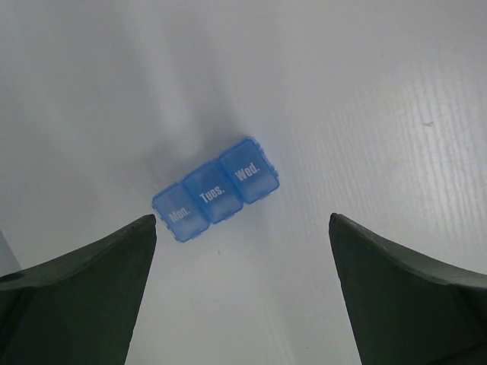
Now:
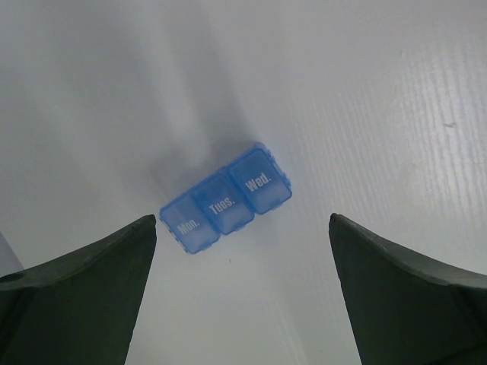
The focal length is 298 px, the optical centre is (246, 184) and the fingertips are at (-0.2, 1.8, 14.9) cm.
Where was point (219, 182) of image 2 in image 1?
[210, 171]
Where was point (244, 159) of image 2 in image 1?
[234, 149]
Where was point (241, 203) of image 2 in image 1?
[231, 192]
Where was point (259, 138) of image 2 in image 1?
[249, 132]
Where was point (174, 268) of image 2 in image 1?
[164, 257]
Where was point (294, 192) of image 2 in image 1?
[282, 183]
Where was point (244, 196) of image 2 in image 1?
[234, 185]
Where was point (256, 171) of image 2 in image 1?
[245, 161]
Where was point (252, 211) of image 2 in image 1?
[241, 201]
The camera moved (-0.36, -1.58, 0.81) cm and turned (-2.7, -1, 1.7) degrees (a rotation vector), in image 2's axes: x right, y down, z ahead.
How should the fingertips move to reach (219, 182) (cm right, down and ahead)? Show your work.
Same point in image 1: (210, 171)
Lens distortion: small
With the camera's turn undone = (210, 171) rotated by (2.7, 1, -1.7) degrees = (215, 158)
Shift in y = 158 − 182 = -24 px
Pixels from centre = 158 − 184 = -26 px
Depth = (focal length × move down − pixels from centre × move ahead) / shift = (298 × (-1.58) − (-26) × 0.81) / (-24) = (-470.84 − (-21.06)) / (-24) = -449.78 / (-24) = 18.7 cm
Right of the camera = (x − centre x) × depth / focal length = (219 − 246) × 18.7 / 298 = -1.7 cm
Down from the camera = (y − centre y) × depth / focal length = (182 − 184) × 18.7 / 298 = -0.1 cm
Offset = (right, down, depth) − fingertips = (-1.7, -0.1, 18.7) − (-0.2, 1.8, 14.9) = (-1.5, -1.9, 3.8) cm
Would the fingertips close on that exact spot? no
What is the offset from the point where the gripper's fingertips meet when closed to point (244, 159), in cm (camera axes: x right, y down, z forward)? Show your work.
Same point in image 1: (234, 149)
Lens distortion: small
With the camera's turn undone = (234, 149) rotated by (2.7, 1, -1.7) degrees = (238, 135)
Shift in y = 135 − 159 = -24 px
Pixels from centre = 135 − 184 = -49 px
Depth = (focal length × move down − pixels from centre × move ahead) / shift = (298 × (-1.58) − (-49) × 0.81) / (-24) = (-470.84 − (-39.69)) / (-24) = -431.15 / (-24) = 18.0 cm
Right of the camera = (x − centre x) × depth / focal length = (244 − 246) × 18.0 / 298 = -0.1 cm
Down from the camera = (y − centre y) × depth / focal length = (159 − 184) × 18.0 / 298 = -1.5 cm
Offset = (right, down, depth) − fingertips = (-0.1, -1.5, 18.0) − (-0.2, 1.8, 14.9) = (0.1, -3.3, 3.1) cm
Would the fingertips close on that exact spot? no
